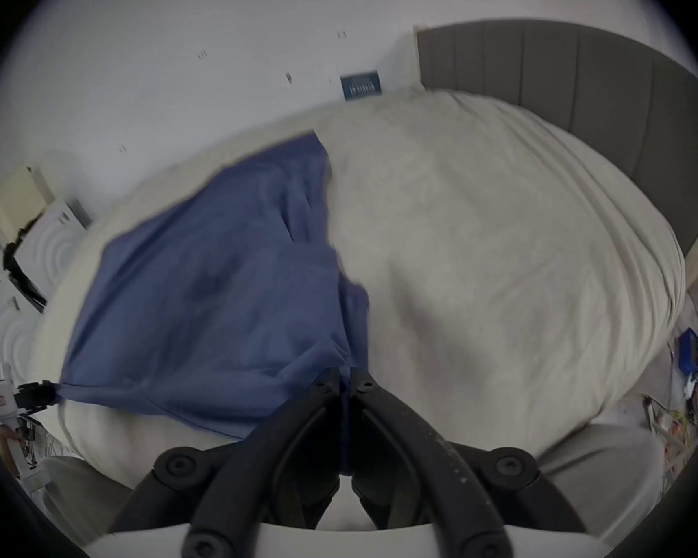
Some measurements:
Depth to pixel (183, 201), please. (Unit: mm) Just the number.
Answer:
362
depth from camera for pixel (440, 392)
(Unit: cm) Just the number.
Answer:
14.0
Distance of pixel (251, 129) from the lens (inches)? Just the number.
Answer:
32.9
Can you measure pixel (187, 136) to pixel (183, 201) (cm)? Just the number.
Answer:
83.5
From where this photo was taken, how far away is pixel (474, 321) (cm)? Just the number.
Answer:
16.3
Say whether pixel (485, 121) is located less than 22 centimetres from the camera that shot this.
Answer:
no
